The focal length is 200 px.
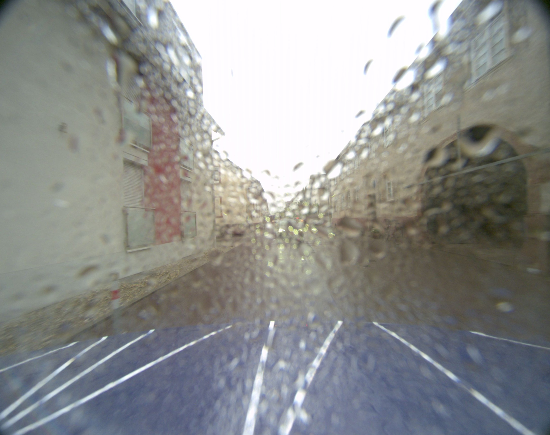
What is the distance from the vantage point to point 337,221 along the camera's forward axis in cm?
2198

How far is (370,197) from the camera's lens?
13831 mm

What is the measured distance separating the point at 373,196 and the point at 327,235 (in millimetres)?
4433

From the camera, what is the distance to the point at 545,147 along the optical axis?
427 centimetres

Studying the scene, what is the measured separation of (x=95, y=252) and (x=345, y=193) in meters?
17.9

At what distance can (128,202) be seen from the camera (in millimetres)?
5441

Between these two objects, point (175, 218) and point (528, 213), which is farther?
point (175, 218)

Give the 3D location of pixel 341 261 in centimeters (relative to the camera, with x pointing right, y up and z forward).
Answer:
(234, -154, 707)

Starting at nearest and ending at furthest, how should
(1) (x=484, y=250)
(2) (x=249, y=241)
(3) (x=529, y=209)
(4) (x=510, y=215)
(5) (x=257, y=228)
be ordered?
(3) (x=529, y=209)
(1) (x=484, y=250)
(4) (x=510, y=215)
(2) (x=249, y=241)
(5) (x=257, y=228)

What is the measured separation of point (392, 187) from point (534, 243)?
21.9ft

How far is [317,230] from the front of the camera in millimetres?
21399

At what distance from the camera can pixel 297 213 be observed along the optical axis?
55.2 metres

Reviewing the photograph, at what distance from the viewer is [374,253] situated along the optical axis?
7.99m

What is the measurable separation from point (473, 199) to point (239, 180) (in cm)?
1608

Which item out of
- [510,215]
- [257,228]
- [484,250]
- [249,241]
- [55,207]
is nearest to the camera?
[55,207]

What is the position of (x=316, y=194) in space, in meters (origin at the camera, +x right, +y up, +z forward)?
(7.76, 4.14, 37.48)

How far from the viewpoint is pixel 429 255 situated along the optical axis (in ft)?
23.8

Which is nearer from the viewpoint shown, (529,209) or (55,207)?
(55,207)

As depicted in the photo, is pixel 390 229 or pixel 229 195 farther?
pixel 229 195

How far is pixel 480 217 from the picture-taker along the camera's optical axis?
27.3ft

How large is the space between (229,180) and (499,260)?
705 inches

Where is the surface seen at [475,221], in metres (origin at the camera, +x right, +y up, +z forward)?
(8.23, -0.17, 8.32)

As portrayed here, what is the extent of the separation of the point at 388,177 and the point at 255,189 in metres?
14.2
